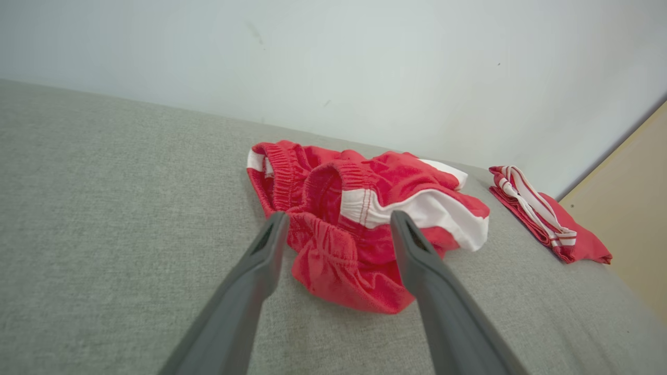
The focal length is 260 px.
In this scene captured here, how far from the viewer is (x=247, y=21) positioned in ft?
1.333

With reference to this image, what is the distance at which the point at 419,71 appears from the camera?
1.837 feet

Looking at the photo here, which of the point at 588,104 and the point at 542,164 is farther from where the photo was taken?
the point at 542,164

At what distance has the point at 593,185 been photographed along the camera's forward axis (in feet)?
3.337

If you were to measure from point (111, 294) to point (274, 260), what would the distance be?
10.4cm

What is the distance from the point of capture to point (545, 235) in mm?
355

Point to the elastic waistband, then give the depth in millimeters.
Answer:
[284, 179], 189 millimeters

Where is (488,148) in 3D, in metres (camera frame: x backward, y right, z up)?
(-0.789, 0.484, 0.157)

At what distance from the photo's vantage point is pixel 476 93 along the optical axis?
64.7 centimetres

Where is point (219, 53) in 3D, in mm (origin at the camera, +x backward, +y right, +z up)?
(-421, -193, 244)

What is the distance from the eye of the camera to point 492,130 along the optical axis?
747 millimetres

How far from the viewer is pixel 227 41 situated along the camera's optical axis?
41.5cm

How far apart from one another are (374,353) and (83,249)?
0.175 meters

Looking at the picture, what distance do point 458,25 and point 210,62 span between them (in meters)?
0.502

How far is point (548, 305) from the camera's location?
25.3 cm

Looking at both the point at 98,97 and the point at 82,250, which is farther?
the point at 98,97

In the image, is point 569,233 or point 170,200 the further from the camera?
point 569,233

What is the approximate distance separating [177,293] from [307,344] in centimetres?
7.5
